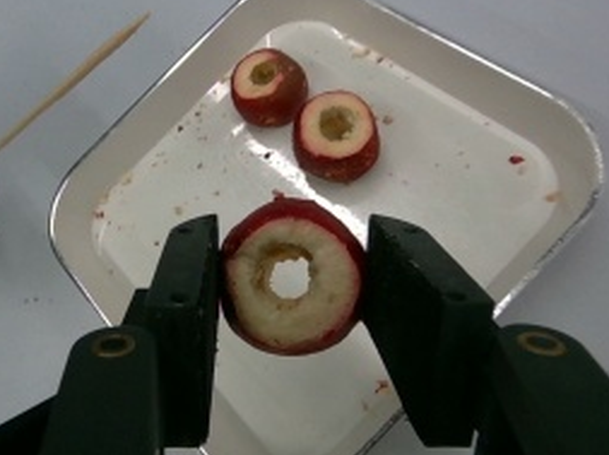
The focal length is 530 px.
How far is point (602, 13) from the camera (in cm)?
18.1
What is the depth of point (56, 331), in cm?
20.8
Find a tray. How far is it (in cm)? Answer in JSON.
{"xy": [487, 174], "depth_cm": 17.1}
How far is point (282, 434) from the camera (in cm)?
16.2
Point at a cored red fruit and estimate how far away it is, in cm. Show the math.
Pixel: (292, 326)
Edge pixels: (292, 198), (292, 355)
Size in pixels = 355 - 198 = 157 px
Physical size ≈ 2.5 cm
Distance from the camera = focal length × physical size / size in pixels = 530 × 2.5 / 157 = 8.4 cm
